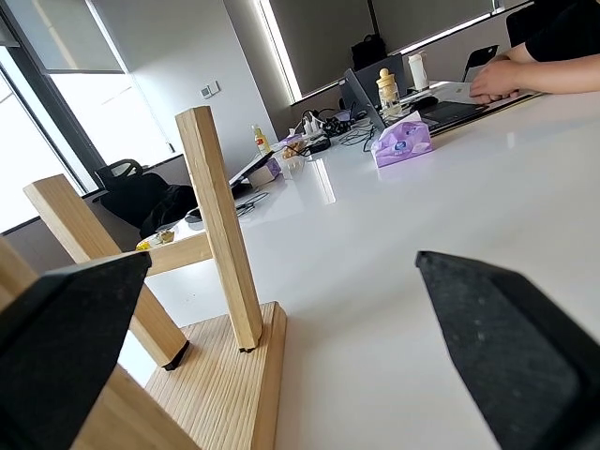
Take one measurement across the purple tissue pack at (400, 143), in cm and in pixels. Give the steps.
True size ≈ 8.5 cm
Edges: (394, 124), (406, 160)
Apparent size = √((406 - 394)² + (160 - 124)²) = 38 px
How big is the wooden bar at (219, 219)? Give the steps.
True size ≈ 20.2 cm
Edges: (192, 109), (251, 349)
Apparent size = √((251 - 192)² + (349 - 109)²) = 247 px
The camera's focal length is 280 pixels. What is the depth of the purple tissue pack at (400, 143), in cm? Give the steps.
Depth = focal length · true size / apparent size = 280 · 8.5 / 38 = 62.6 cm
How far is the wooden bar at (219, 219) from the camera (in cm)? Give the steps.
Depth = focal length · true size / apparent size = 280 · 20.2 / 247 = 22.9 cm
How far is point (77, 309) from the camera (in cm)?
6.3
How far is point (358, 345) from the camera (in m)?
0.248
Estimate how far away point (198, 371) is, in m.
0.262
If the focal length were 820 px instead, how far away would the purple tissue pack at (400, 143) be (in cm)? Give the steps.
Depth = focal length · true size / apparent size = 820 · 8.5 / 38 = 183.4 cm
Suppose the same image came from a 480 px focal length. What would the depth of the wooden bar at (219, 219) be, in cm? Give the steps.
Depth = focal length · true size / apparent size = 480 · 20.2 / 247 = 39.3 cm
